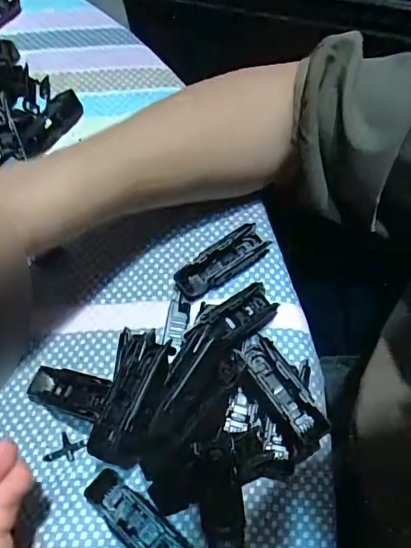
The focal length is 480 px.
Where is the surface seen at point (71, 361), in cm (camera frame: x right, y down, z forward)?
(-8.3, 5.5, 29.5)

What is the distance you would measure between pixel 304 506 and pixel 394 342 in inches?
5.21

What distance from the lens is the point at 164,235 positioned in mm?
333

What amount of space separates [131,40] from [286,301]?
0.279 m

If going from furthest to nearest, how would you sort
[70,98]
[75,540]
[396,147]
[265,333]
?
[70,98]
[265,333]
[396,147]
[75,540]

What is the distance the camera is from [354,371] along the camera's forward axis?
46.9 centimetres

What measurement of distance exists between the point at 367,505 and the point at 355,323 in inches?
7.37

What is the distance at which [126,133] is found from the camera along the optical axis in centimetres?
30.0

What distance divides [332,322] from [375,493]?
0.182 meters

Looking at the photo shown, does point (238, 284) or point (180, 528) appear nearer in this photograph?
point (180, 528)

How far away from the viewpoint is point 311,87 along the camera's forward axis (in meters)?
0.304

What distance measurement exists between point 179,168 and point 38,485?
207mm

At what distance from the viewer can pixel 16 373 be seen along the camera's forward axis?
29.3cm

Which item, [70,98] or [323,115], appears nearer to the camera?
[323,115]

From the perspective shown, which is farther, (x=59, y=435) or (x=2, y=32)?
(x=2, y=32)

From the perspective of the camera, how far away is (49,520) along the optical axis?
0.818ft

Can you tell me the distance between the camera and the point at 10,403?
0.935ft

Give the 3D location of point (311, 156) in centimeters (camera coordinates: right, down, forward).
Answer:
(6.7, -7.3, 30.7)

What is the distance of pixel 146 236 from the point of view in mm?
333

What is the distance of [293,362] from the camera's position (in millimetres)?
287

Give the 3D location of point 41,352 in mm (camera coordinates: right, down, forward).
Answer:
(-103, 50, 299)

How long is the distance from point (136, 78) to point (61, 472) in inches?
12.31

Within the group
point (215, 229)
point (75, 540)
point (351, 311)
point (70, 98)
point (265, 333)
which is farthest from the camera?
point (351, 311)
